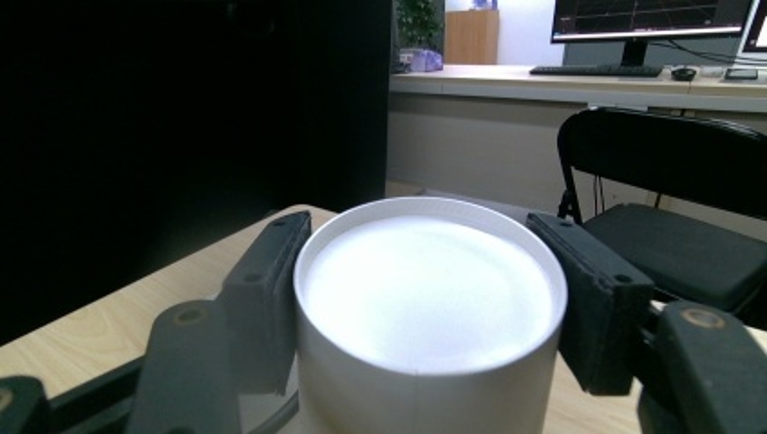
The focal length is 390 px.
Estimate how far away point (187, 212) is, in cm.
125.6
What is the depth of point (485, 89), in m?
1.479
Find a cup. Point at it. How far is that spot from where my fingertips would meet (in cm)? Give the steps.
Where the fingertips would meet: at (413, 239), depth ~ 11.2 cm
Cup: at (429, 299), depth ~ 8.0 cm
Ahead = object depth - fingertip depth = 8.0 - 11.2 = -3.2 cm
Right of the fingertips ~ 0.1 cm
Down from the fingertips ~ 1.0 cm
Distance = sqrt(ahead**2 + right**2 + down**2) = sqrt((-3.2)**2 + 0.1**2 + 1.0**2) = 3.4 cm
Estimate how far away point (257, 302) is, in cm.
7.0
